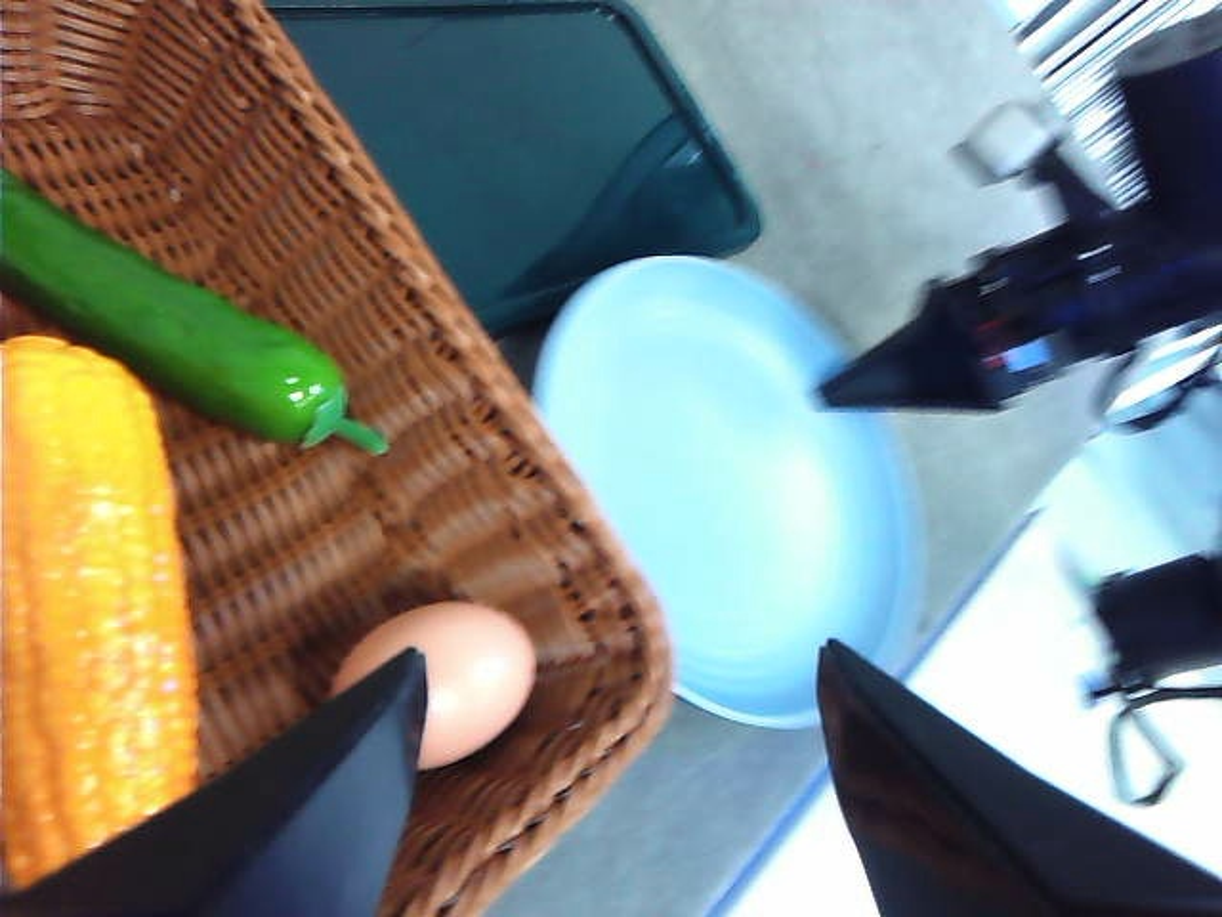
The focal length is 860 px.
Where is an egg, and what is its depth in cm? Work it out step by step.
Location: (461, 671)
Endpoints: (386, 622), (506, 726)
Apparent size = √((506 − 386)² + (726 − 622)²) = 159 px
Actual size ≈ 4.4 cm
Distance from the camera = focal length × actual size / apparent size = 860 × 4.4 / 159 = 23.8 cm
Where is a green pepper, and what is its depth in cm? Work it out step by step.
Location: (189, 342)
Endpoints: (153, 385), (206, 288)
Apparent size = √((206 − 153)² + (385 − 288)²) = 111 px
Actual size ≈ 3.1 cm
Distance from the camera = focal length × actual size / apparent size = 860 × 3.1 / 111 = 24.0 cm
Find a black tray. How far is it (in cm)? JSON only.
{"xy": [514, 134], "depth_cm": 39.9}
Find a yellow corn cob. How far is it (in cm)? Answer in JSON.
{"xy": [96, 593], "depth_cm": 19.1}
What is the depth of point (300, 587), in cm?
26.2
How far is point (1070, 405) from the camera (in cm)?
61.9
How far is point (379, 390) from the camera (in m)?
0.275
